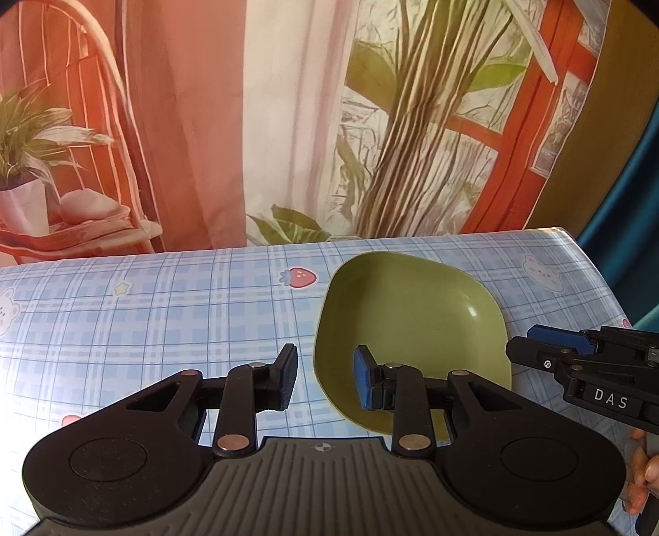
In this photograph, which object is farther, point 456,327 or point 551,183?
point 551,183

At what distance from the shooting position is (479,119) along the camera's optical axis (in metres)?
0.254

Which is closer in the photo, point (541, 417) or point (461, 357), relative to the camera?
point (541, 417)

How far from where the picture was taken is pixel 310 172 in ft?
0.979

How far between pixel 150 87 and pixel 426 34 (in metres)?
0.236

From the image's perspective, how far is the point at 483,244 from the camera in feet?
1.016

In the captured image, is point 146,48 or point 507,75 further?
point 507,75

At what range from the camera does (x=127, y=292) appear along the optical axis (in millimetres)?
215

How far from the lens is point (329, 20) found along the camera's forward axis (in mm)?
180

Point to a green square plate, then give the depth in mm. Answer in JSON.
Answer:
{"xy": [412, 325], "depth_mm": 222}

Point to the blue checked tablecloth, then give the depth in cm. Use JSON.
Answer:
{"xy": [164, 313], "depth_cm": 20.8}

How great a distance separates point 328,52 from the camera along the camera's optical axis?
0.666ft

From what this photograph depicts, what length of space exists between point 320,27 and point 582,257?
16.72 inches

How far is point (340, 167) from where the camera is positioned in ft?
0.974

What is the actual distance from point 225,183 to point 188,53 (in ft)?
0.463

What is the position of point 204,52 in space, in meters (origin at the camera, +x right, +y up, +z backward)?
(-0.093, 0.178, -0.186)

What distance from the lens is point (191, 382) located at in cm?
8.3

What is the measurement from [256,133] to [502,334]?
26.3cm

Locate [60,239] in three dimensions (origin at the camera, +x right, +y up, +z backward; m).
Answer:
(-0.327, 0.046, -0.283)
